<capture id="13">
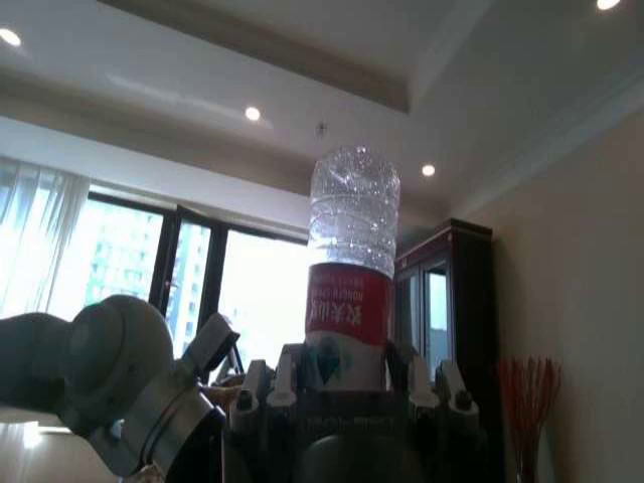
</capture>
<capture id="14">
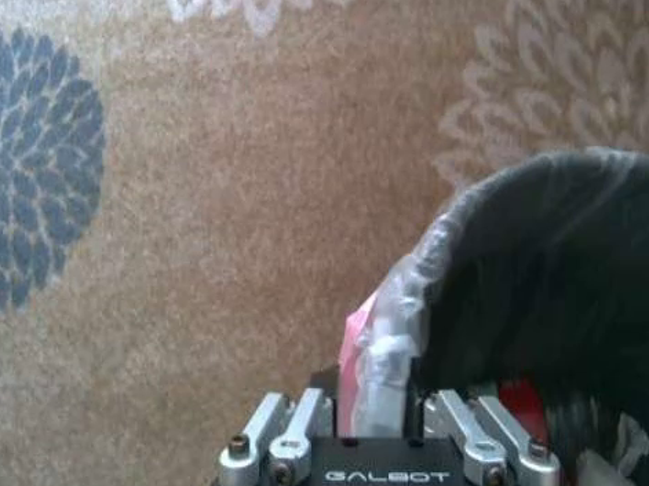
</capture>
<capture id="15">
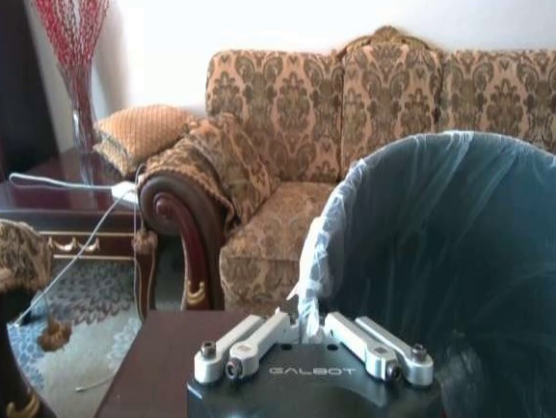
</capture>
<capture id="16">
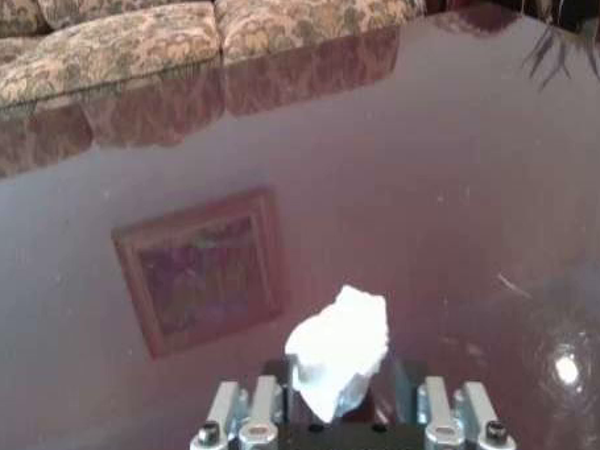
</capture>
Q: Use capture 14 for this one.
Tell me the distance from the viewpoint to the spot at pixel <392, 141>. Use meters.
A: 0.51
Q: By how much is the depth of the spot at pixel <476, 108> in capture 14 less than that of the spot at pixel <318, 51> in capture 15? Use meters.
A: 1.37
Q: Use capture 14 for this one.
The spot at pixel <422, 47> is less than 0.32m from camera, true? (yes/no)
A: No
